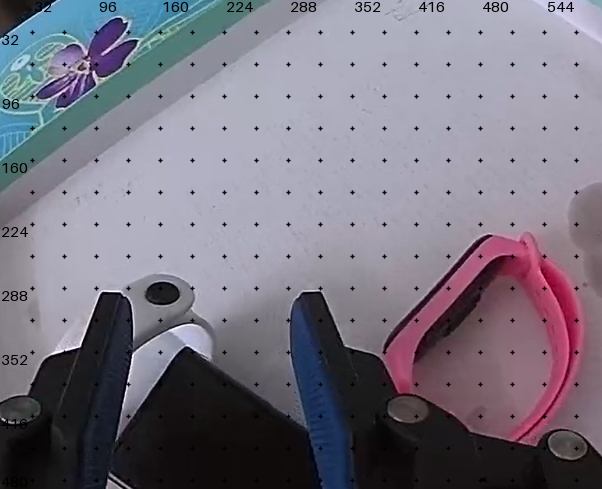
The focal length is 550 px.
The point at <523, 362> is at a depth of 0.147m.
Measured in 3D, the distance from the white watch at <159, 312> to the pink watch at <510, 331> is 0.101m.
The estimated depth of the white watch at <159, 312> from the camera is 0.144m.
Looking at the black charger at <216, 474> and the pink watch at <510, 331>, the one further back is the pink watch.
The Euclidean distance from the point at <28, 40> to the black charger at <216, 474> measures 0.312m.
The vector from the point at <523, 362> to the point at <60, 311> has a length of 0.172m.
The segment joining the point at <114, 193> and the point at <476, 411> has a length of 0.170m.
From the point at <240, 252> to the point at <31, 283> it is 0.098m.
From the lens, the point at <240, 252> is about 0.195m away.
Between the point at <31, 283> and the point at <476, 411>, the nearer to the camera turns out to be the point at <476, 411>.
